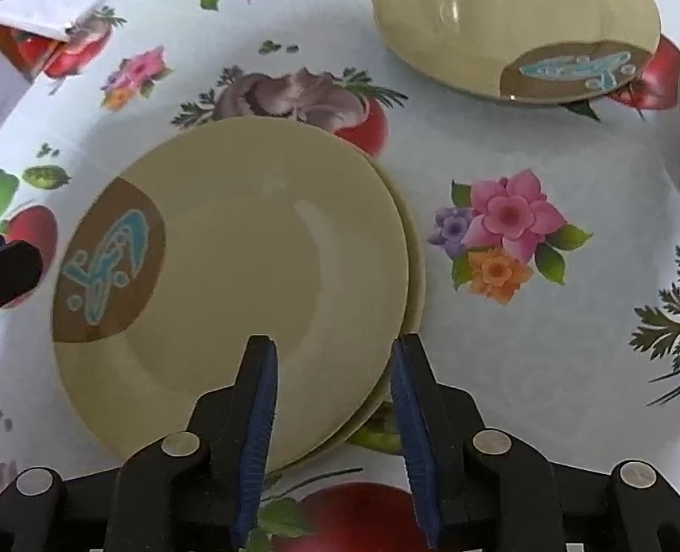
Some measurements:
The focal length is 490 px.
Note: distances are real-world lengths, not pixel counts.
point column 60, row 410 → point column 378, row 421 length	5.8 in
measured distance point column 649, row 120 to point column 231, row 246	7.7 in
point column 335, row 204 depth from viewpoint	7.5 in
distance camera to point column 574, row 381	6.0 in
